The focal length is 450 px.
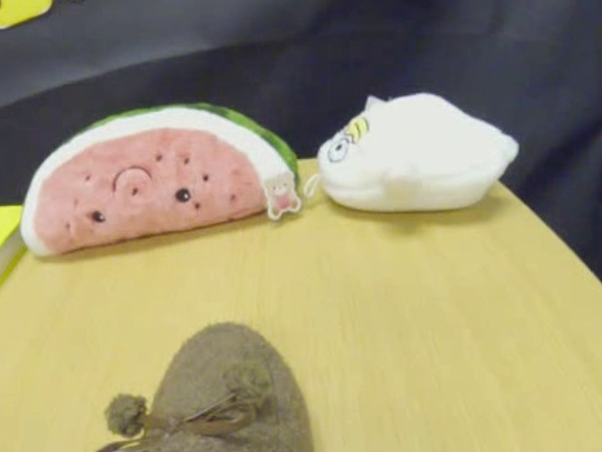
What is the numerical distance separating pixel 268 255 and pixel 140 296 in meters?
0.130

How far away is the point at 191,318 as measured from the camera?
1.147 ft

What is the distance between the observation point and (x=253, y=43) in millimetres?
653

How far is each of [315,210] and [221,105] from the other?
12.37 inches

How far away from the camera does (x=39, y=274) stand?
0.442 m

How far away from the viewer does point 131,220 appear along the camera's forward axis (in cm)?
44.1

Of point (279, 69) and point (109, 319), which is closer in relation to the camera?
point (109, 319)

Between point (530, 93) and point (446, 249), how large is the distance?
51.6 centimetres

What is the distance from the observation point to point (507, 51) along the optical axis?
66.6 centimetres

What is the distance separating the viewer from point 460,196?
0.429m

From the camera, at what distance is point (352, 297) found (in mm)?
357

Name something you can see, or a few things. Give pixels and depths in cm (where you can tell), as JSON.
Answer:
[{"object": "desk", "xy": [510, 373], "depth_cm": 26.5}, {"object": "pompom", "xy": [126, 415]}]

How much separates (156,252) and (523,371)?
375 millimetres

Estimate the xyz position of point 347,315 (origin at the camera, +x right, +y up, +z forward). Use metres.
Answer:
(0.036, -0.078, 0.336)

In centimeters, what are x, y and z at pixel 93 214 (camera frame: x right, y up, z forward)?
(-21.6, 2.2, 43.5)

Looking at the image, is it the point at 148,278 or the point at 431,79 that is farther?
the point at 431,79

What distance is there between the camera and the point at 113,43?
62.3 centimetres
